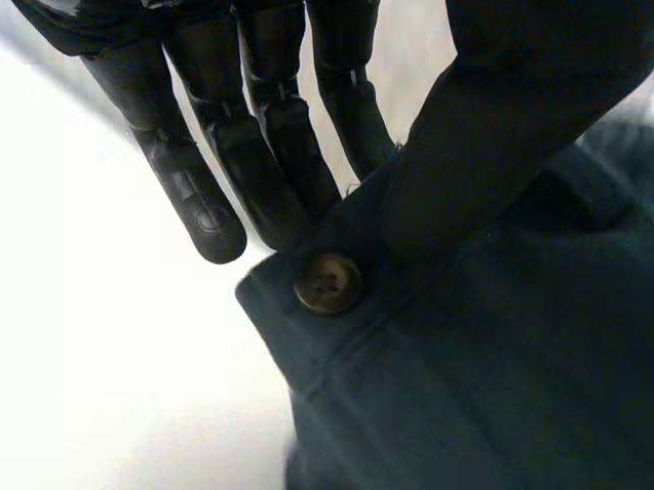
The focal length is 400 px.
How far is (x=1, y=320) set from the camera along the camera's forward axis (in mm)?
494

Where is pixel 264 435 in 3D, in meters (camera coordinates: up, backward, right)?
(-0.287, -0.603, -0.094)

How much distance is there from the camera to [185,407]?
0.57m

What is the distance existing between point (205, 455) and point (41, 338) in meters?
0.27

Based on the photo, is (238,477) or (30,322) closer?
(30,322)

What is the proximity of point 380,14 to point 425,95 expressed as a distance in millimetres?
112

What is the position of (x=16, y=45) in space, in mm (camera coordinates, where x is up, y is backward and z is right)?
(253, -510, -393)

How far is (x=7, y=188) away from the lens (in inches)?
19.60

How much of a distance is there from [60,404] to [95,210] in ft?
0.84

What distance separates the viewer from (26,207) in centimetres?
50.5

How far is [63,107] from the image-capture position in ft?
1.69

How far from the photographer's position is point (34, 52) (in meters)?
0.52

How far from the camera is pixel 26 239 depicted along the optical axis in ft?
1.66

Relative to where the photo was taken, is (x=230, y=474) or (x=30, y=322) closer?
(x=30, y=322)

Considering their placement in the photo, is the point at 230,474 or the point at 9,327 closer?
the point at 9,327

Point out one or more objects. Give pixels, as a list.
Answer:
- brown button [328,283]
- navy garment [491,359]

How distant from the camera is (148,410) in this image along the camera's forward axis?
553 mm

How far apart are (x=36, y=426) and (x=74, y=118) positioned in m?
0.40
